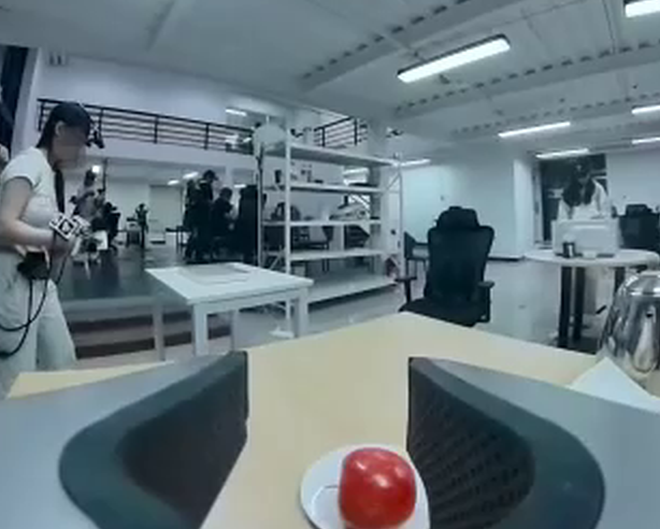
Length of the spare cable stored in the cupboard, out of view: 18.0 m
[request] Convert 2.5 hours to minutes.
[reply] 150 minutes
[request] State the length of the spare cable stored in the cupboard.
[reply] The spare cable is 18.0 m long.
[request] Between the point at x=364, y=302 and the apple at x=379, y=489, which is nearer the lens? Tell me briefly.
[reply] It looks like the apple at x=379, y=489 is nearer.
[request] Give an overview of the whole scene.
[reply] A gripper's two dark jaws reach over a pale table, with a round red object on a white plate between them and a shiny metal kettle off to the right. Beyond the table is a large bright room with a black office chair, a white table, white shelving and several people. A railed upper level runs along the back, and long strip lights hang from the ceiling.
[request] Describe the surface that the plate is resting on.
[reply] The plate is resting on a pale yellowish-tan tabletop.
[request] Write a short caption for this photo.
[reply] Gripper view over a table in a busy workspace
